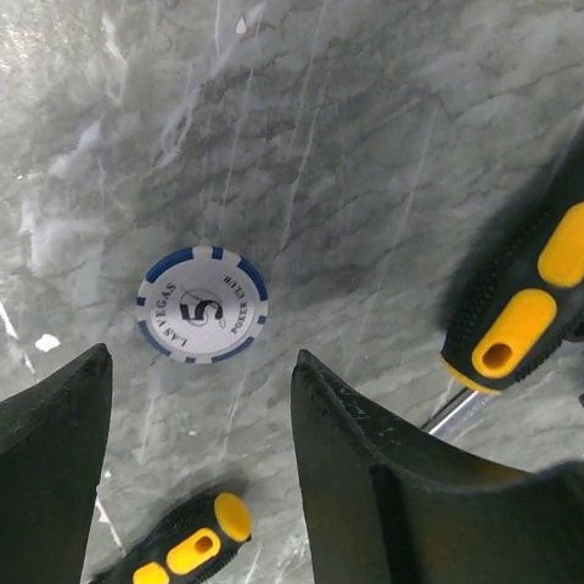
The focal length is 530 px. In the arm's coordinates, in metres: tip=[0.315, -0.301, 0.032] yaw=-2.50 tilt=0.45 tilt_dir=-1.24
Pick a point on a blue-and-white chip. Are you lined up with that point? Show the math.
Blue-and-white chip: at (201, 301)
Going straight down, the gripper lands at: (196, 326)
Gap right in the image ≈ 0.002 m
Gap up in the image ≈ 0.009 m
Image right, in the arm's axes = (cos(yaw), sin(yaw)) = (cos(-2.50), sin(-2.50)) = (-0.801, -0.598)
Image up, in the arm's axes = (-sin(yaw), cos(yaw)) = (0.598, -0.801)
Move = gap right * image right + gap up * image up = 0.002 * (-0.801, -0.598) + 0.009 * (0.598, -0.801) = (0.004, -0.008) m
Target = tip + move = (0.315, -0.301) + (0.004, -0.008) = (0.319, -0.309) m
Distance to move = sqrt(0.004^2 + (-0.008)^2) = 0.009 m
Lined up (within 0.02 m)? 0.009 < 0.02, so yes
